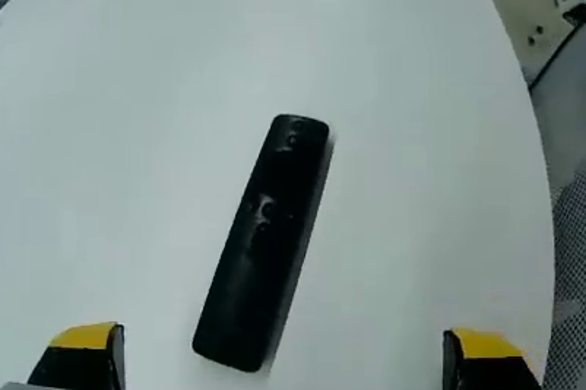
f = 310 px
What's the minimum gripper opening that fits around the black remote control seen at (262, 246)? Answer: 38 millimeters.
